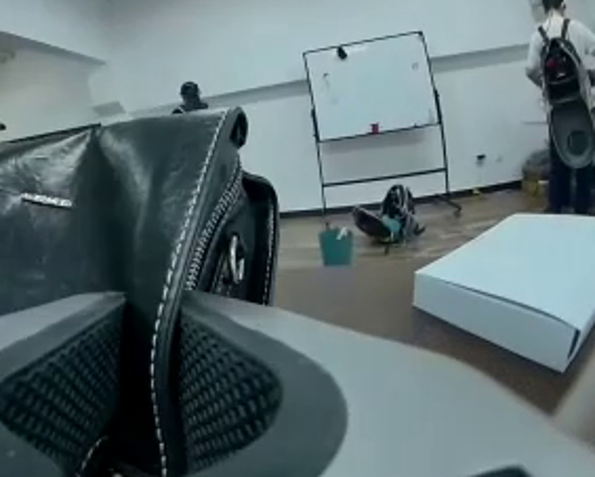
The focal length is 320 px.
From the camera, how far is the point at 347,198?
353.3 centimetres

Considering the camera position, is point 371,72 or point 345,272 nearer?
point 345,272

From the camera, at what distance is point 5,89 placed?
285.5 cm

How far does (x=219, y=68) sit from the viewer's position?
3039 mm

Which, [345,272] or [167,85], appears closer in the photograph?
[345,272]

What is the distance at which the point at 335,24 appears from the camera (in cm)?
292.9

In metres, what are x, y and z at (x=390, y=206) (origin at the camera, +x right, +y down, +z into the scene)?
(0.770, -0.237, 2.860)

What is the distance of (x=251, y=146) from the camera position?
339.3 centimetres

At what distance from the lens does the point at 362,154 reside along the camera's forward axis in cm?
331.4

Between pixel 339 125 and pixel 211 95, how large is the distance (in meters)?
1.383

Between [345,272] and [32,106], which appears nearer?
[345,272]

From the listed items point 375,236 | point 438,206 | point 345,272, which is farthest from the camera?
point 438,206

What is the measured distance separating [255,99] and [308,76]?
2.047ft

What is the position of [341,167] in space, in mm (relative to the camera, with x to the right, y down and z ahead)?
(463, -694, 3359)

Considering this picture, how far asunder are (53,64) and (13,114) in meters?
1.062

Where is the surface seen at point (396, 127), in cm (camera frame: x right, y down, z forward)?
(99.1, -99.3, 312.5)

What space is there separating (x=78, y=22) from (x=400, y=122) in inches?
135.78

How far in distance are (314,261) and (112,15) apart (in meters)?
3.556

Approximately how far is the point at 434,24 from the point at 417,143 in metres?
1.217

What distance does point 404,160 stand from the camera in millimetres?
3345

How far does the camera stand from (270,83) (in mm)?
3123

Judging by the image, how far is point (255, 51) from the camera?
2995 mm

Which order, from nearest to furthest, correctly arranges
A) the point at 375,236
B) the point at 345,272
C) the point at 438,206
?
1. the point at 345,272
2. the point at 375,236
3. the point at 438,206
